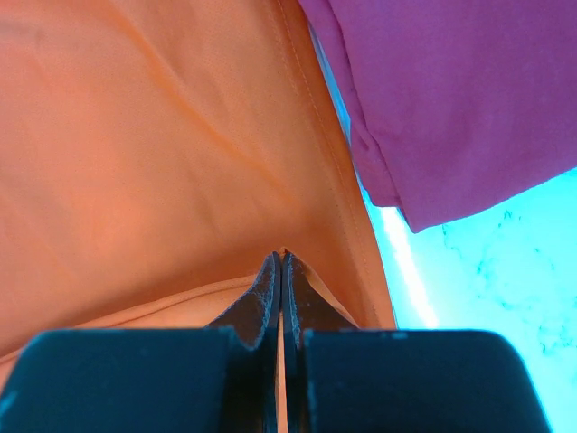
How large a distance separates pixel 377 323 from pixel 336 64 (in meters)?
0.134

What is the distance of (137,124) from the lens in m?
0.194

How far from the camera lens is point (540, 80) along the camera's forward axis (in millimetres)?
139

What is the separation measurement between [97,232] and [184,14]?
0.133m

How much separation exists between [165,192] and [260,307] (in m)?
0.131

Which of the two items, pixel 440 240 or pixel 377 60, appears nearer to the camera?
pixel 377 60

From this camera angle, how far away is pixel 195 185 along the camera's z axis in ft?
0.645

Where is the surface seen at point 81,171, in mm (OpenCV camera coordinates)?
(-121, -26, 204)

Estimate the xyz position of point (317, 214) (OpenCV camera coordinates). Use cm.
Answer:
(1.6, -0.1, 19.0)

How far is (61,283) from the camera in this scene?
0.728 feet

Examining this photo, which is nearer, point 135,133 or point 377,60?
point 377,60

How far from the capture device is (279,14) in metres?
0.166

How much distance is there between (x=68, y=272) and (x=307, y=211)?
0.156 meters

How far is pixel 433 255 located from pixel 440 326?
0.137 ft

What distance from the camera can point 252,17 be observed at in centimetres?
17.5

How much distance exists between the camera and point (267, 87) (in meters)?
0.181

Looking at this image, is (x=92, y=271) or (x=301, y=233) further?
(x=92, y=271)

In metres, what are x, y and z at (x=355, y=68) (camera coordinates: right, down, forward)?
(0.028, -0.062, 0.147)

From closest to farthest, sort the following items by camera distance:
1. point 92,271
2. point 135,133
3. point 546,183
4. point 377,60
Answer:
1. point 377,60
2. point 546,183
3. point 135,133
4. point 92,271

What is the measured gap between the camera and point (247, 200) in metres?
0.194

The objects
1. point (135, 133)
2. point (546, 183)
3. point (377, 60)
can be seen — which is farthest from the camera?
point (135, 133)

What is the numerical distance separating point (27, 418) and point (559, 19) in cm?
18.6

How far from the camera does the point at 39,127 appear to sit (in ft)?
0.664
